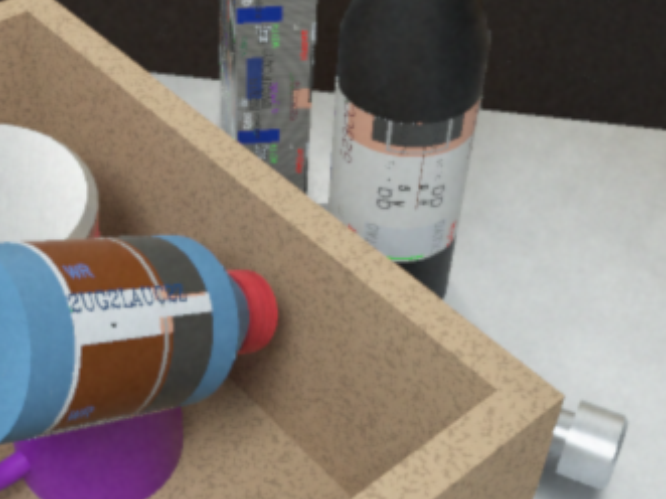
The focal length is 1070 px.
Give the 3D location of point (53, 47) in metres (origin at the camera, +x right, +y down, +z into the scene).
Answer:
(-0.122, -0.088, 0.457)

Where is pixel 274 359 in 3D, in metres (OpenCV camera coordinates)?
(-0.024, 0.043, 0.427)

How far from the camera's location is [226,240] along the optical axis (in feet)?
1.356

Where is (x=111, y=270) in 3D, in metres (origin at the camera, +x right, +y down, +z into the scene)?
(-0.064, 0.006, 0.307)

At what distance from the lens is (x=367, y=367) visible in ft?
1.228

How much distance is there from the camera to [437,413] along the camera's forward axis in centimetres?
35.3

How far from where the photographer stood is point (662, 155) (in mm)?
605

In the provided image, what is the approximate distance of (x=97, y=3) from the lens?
94.9 cm

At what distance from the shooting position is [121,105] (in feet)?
1.414

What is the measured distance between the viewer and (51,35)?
453 millimetres

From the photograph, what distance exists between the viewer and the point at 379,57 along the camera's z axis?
40.8 cm

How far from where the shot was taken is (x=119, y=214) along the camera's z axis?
1.584 ft
